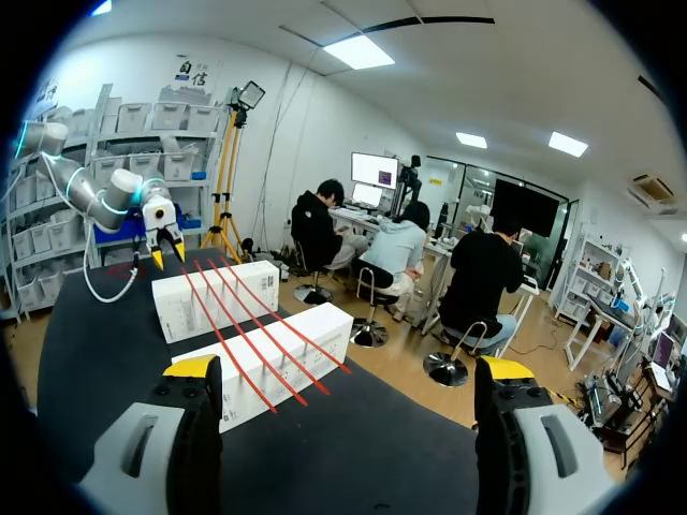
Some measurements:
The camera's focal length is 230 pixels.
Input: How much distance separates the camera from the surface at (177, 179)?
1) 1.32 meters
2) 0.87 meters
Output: 1
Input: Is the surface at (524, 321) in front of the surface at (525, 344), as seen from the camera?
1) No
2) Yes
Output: 1
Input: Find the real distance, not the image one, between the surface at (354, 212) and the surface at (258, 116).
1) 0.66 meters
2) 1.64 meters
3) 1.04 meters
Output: 2
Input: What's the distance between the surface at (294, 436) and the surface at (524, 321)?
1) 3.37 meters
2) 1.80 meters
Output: 1
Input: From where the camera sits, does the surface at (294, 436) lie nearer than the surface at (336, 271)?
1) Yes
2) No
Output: 1
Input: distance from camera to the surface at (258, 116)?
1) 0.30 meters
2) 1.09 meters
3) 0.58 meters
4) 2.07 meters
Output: 4
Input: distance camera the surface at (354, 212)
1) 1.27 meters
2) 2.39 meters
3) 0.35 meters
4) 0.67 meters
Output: 2
